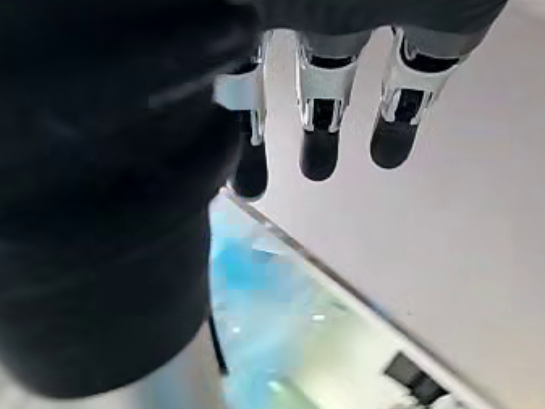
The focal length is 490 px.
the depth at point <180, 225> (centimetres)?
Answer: 7.4 cm
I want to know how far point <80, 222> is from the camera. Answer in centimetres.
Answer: 6.6 cm
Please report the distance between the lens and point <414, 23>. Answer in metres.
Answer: 0.082 m
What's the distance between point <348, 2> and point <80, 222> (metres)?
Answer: 0.050 m
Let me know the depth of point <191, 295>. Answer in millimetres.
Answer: 88 mm
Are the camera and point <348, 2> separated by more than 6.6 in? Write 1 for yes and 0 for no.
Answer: 0
